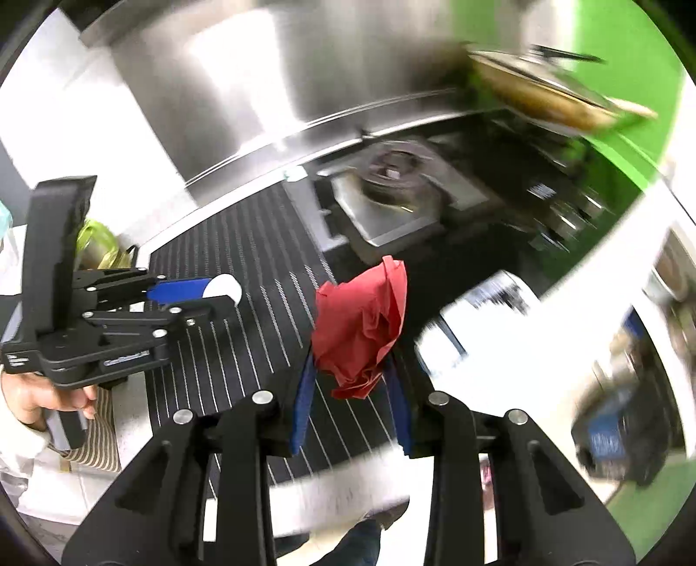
How much further away from here is pixel (239, 280) than pixel (342, 368), in cm? Roughly is fine. 23 cm.
How far from the camera would you say pixel (353, 85) is, in cm? Roughly is fine. 40 cm.
For this photo, is pixel (155, 374) or pixel (262, 126) closer to the camera? Pixel (155, 374).
Give me the range from the camera to pixel (409, 189). Answer in cm. Roughly is fine. 31 cm.
Measure how far pixel (409, 189) and pixel (239, 280) are from each other. Answer in cm. Roughly is fine. 25 cm.
